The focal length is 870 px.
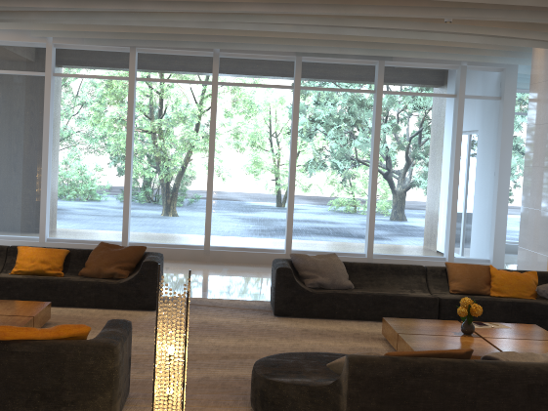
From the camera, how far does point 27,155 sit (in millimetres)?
14472

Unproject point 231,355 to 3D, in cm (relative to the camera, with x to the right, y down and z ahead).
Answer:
(-39, 136, 783)

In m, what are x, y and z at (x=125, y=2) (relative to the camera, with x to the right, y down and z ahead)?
(-1.77, -2.43, 10.30)

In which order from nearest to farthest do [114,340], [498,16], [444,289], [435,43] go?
[114,340] < [498,16] < [444,289] < [435,43]

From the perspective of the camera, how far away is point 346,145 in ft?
48.4

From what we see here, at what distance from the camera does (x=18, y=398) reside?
213 inches

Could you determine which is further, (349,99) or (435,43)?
(349,99)

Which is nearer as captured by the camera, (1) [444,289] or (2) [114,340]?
(2) [114,340]

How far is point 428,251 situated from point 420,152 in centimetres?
170

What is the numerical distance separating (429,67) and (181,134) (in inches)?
171

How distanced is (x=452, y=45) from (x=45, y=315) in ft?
26.0

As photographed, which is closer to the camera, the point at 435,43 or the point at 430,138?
the point at 435,43

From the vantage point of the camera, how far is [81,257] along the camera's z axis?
34.0ft

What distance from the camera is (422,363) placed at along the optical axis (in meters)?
5.56

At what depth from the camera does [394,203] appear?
1487cm

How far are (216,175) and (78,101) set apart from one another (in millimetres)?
2626

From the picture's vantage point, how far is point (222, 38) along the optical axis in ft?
44.8

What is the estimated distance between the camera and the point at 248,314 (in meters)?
9.88

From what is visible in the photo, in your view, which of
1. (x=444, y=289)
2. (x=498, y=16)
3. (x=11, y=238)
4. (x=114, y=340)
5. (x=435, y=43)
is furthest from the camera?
(x=11, y=238)

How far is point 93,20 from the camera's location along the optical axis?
11.8 metres

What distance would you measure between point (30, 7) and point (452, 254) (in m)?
7.97

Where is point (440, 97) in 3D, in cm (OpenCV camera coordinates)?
(281, -184, 1480)

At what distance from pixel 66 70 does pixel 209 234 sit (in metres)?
3.64
